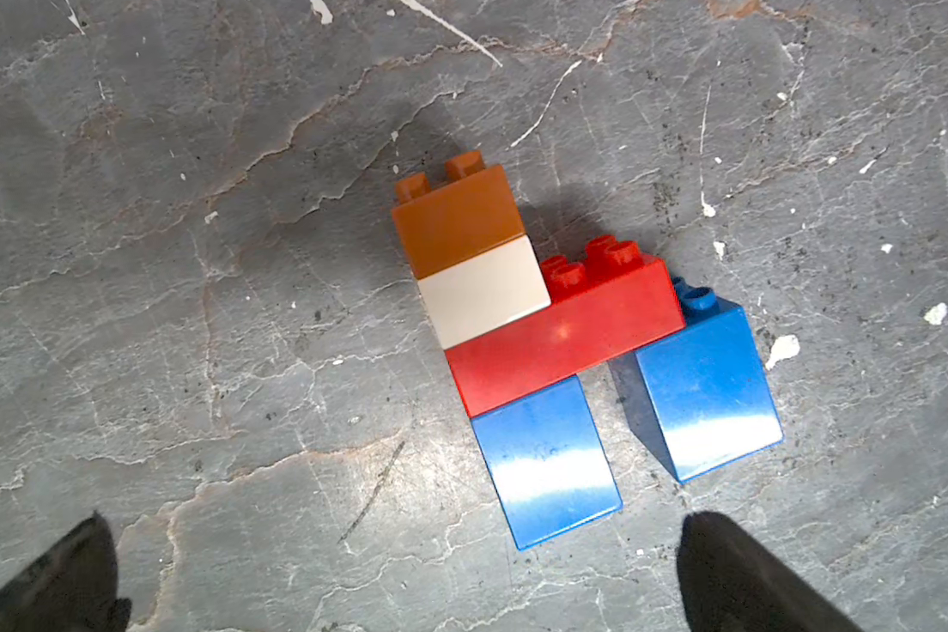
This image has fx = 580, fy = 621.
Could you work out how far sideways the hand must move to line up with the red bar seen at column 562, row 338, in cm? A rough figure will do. Right by 4 cm
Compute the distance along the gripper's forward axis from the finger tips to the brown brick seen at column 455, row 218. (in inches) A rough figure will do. About 3 in
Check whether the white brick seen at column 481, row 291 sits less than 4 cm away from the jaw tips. Nope
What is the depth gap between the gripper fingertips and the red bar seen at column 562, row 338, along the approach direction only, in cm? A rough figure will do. About 6 cm
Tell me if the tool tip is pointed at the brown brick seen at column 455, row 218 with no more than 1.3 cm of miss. Nope
